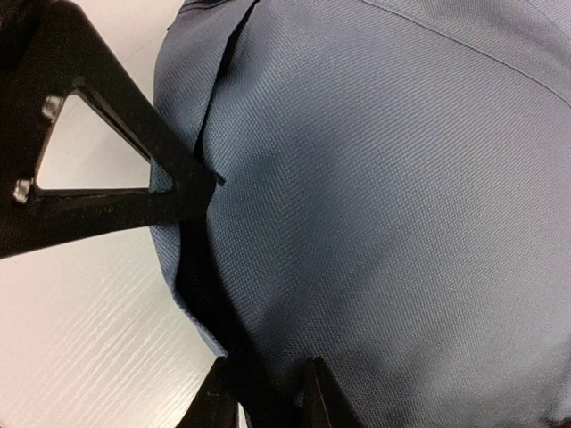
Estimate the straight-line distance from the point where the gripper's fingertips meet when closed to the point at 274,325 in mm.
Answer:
17

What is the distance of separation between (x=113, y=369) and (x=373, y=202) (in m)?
0.180

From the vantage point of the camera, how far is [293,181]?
106mm

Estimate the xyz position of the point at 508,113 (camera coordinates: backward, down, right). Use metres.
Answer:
(-0.112, -0.048, 0.109)

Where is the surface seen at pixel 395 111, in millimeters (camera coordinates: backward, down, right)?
(-112, -41, 46)

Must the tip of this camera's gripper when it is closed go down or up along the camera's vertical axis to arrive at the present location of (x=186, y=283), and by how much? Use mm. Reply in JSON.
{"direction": "up", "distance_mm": 25}

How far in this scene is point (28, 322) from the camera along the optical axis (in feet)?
0.516

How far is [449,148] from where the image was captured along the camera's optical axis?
108 millimetres

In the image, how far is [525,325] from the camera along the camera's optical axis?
100mm

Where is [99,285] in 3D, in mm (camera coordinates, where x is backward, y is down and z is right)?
(-172, 46, -116)

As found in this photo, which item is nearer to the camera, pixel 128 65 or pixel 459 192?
pixel 459 192

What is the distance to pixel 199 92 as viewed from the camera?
0.359 feet

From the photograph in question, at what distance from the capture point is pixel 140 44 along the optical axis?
22.6cm

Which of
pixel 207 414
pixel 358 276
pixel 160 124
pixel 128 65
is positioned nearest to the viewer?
pixel 207 414

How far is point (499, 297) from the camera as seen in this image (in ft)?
0.336

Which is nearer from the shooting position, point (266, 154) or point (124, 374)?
point (266, 154)

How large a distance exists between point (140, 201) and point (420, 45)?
0.136m

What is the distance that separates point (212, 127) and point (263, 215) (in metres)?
0.040

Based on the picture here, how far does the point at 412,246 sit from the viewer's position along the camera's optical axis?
106 mm

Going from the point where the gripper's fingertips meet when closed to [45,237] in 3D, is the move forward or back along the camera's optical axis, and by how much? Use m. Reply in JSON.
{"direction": "back", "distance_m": 0.028}

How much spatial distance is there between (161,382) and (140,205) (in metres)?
0.132

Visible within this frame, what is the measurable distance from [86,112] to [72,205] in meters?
0.184

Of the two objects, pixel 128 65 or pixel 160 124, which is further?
pixel 128 65

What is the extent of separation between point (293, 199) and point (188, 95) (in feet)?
0.188

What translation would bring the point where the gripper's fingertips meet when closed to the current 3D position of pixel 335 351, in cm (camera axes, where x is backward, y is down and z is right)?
(-1.0, -0.1, 1.9)

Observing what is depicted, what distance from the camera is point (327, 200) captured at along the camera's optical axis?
10.7 cm

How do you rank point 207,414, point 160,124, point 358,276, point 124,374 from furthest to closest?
point 124,374
point 358,276
point 160,124
point 207,414
